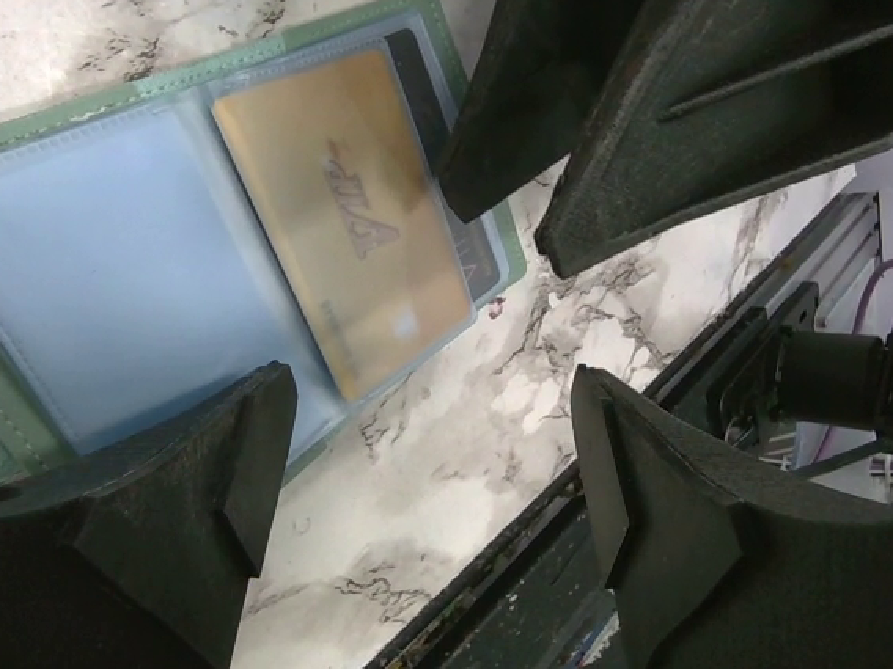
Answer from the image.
- how big is the tan card at column 323, row 146 lengthwise
[A] 12 centimeters
[B] 9 centimeters
- [B]
- How far into the scene is the tan card at column 323, row 146, counting from the camera?
[A] 10 centimeters
[B] 16 centimeters
[C] 7 centimeters
- [B]
